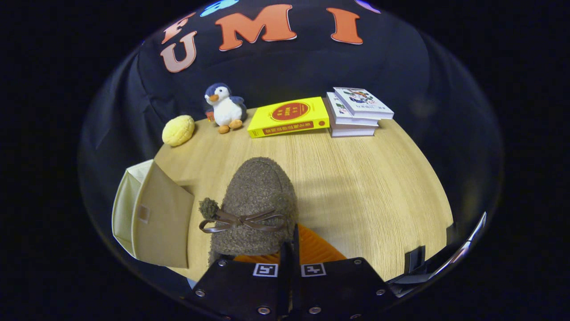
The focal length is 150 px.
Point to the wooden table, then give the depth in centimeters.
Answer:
[356, 187], 30.2 centimeters

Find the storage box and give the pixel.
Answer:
(154, 220)

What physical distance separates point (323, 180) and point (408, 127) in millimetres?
781

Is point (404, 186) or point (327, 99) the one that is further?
point (327, 99)

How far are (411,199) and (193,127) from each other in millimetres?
835

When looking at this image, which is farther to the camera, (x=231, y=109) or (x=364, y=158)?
(x=231, y=109)

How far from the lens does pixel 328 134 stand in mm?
430

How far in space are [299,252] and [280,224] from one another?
3.5 centimetres

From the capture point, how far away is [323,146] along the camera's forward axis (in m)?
0.402

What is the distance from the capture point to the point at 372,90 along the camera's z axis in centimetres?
52.4

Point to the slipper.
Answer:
(255, 205)

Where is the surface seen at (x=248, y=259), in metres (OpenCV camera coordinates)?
(-0.028, 0.074, 0.079)

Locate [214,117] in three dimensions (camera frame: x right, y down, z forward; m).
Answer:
(-0.297, -0.222, 0.494)

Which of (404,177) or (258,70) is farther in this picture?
(258,70)

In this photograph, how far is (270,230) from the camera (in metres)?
0.107

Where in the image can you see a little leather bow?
[242, 221]

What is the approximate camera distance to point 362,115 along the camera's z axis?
37.0 centimetres

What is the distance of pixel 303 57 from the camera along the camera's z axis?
44.4cm

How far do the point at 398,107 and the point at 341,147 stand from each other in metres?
0.559

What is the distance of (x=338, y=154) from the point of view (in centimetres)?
37.5

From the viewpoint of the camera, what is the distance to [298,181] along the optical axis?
13.21 inches
